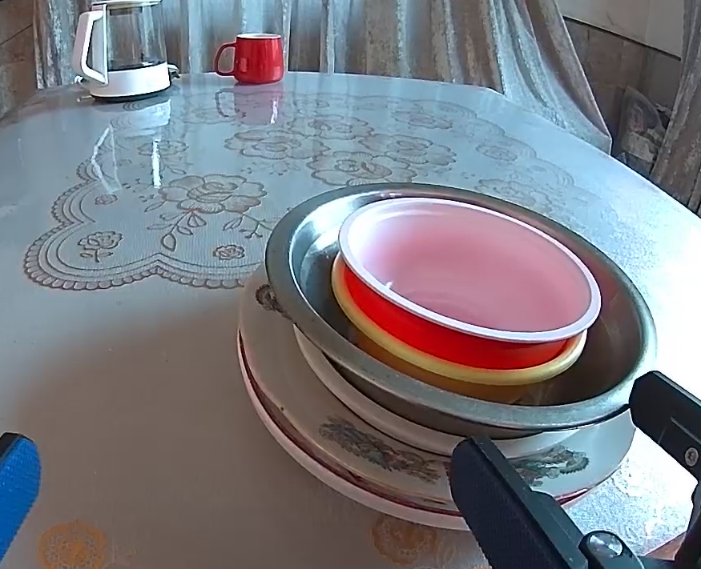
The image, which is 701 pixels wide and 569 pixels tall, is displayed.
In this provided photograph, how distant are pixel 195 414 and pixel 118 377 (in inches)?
1.81

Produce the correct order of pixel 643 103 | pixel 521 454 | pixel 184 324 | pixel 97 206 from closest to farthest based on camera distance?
pixel 521 454 < pixel 184 324 < pixel 97 206 < pixel 643 103

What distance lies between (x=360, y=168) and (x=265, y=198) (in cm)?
12.9

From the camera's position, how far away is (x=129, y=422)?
197 mm

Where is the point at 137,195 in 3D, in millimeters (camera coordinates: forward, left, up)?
(391, 181, 78)

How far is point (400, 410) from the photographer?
15.6cm

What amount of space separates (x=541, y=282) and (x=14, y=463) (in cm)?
21.8

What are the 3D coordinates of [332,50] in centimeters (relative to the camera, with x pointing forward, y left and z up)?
(185.8, 3.9, 95.3)

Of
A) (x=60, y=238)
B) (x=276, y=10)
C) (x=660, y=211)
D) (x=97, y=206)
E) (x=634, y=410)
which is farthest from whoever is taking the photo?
(x=276, y=10)

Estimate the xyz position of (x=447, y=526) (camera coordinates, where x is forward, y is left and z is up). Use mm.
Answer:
(151, -36, -80)

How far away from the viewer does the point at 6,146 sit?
488mm

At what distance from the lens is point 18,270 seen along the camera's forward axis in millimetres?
279

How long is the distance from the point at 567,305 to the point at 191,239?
0.250 m

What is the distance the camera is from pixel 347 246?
0.633 ft

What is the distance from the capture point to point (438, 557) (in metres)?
0.166

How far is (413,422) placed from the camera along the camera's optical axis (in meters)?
0.158

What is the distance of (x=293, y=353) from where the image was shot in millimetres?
193

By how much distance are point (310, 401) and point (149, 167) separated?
0.364 metres

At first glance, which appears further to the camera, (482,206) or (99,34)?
(99,34)

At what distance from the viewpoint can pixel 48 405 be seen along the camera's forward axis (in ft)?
0.637

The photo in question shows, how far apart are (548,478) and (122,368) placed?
0.651ft

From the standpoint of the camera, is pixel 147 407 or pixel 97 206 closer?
pixel 147 407
